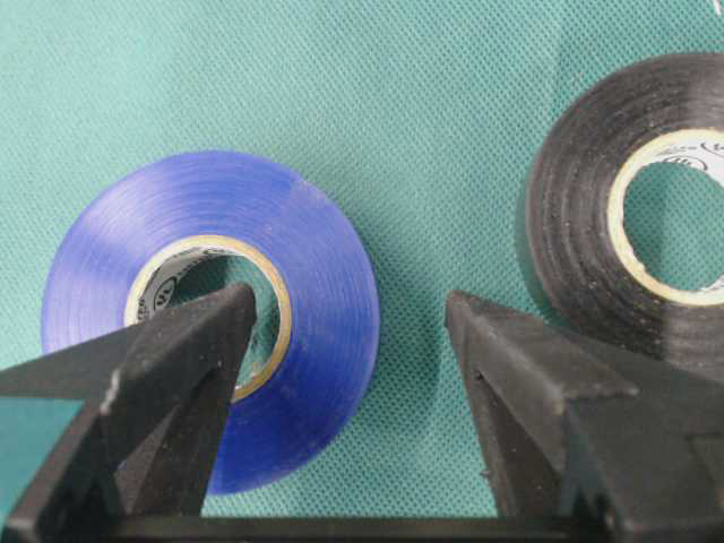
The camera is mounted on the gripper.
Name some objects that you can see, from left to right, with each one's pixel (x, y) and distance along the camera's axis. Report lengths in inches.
- blue tape roll: [324, 372], 6.1 in
- black tape roll: [669, 108], 6.1 in

